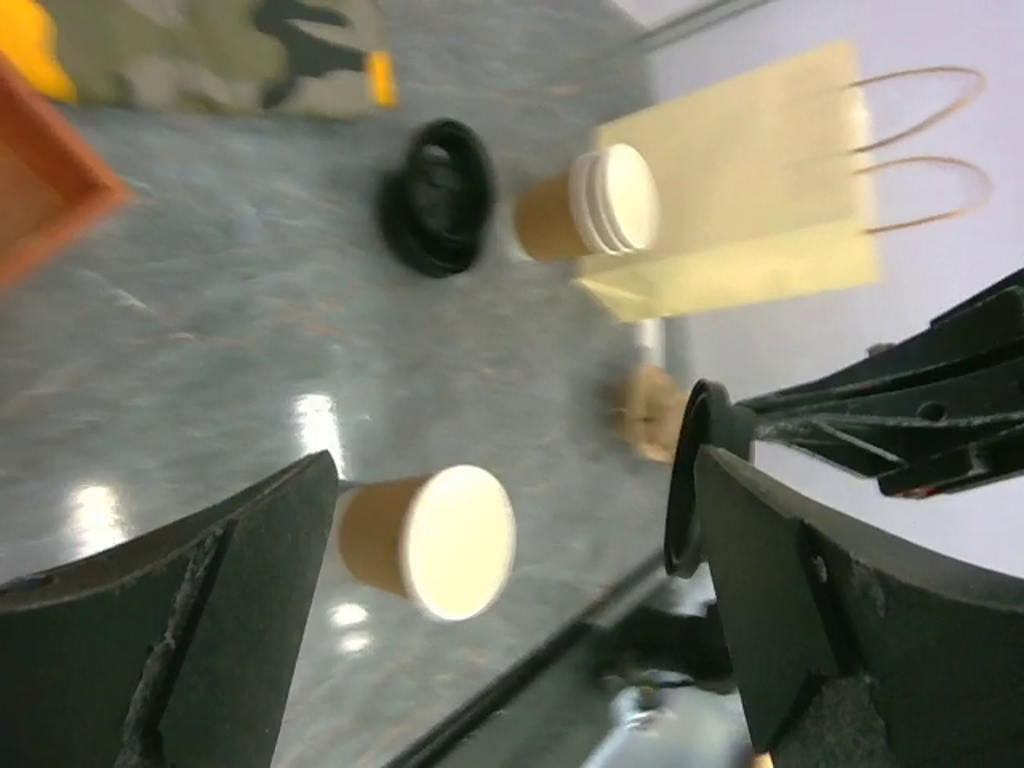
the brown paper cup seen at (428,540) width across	10.8 centimeters
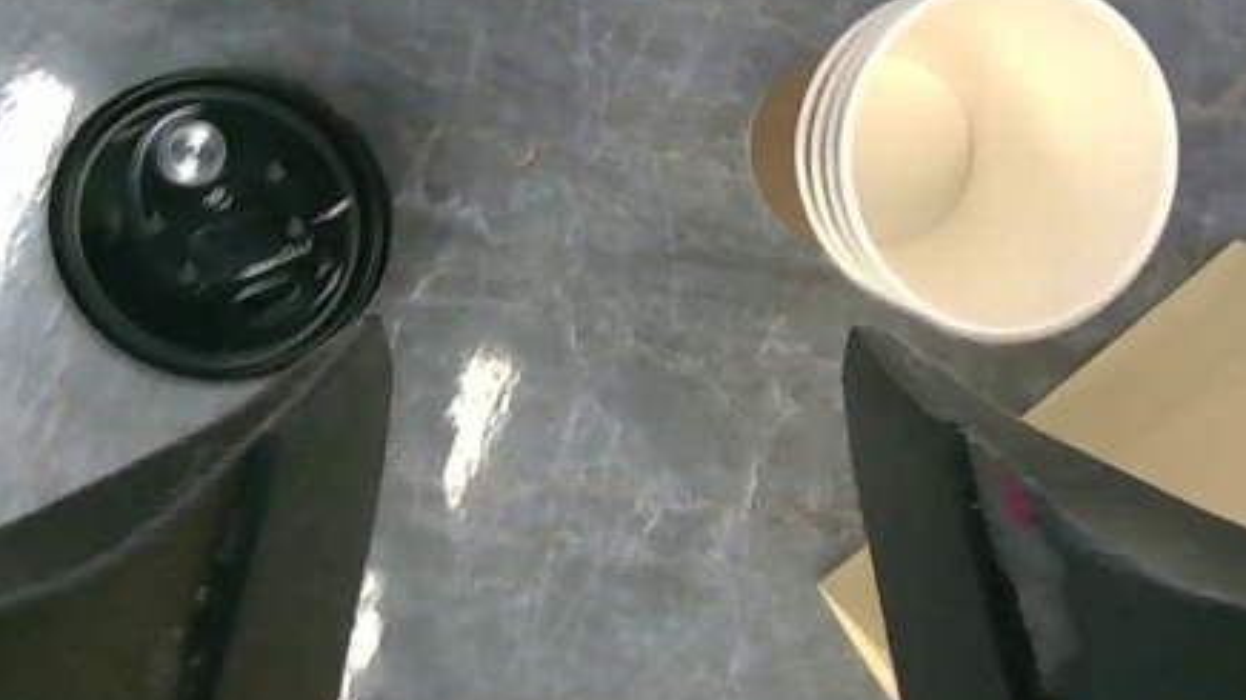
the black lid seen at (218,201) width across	9.1 centimeters
